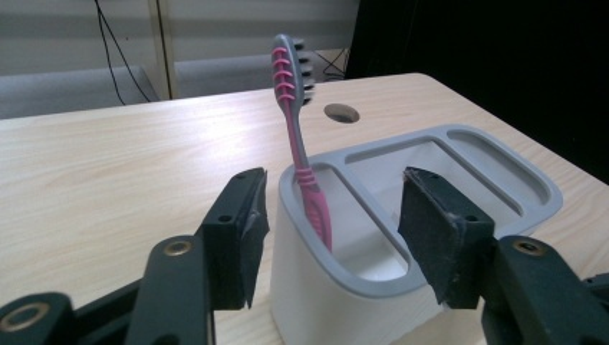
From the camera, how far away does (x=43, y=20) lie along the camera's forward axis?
1.038 meters

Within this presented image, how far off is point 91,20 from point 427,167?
1.343 m

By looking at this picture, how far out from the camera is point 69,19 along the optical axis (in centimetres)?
106.9

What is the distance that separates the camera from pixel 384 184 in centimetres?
20.0

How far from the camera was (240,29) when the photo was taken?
144.9 cm

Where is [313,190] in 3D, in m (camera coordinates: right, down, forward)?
(0.003, 0.006, 0.112)

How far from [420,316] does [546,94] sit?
3.743 ft

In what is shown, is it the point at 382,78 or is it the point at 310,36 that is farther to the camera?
the point at 310,36

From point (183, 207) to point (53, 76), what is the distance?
1.502 meters

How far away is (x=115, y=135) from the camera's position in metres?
0.315

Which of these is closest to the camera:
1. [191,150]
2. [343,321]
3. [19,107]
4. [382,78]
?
[343,321]

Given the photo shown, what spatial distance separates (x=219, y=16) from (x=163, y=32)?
24.8 centimetres

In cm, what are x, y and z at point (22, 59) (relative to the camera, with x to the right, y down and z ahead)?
(-98.0, -39.2, 107.4)

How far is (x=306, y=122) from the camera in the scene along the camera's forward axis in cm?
39.0

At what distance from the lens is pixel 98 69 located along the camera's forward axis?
1.346m

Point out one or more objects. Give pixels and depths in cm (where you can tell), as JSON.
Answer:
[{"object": "toothbrush", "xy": [300, 153]}, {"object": "holder", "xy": [494, 176], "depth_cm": 16.9}]

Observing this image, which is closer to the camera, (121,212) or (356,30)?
(121,212)

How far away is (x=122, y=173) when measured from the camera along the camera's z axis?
279 mm
